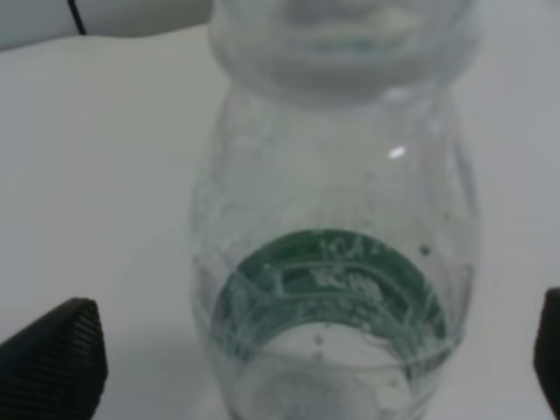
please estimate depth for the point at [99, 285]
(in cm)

21.0

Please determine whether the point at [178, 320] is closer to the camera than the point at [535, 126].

Yep

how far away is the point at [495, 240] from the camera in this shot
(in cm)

23.6

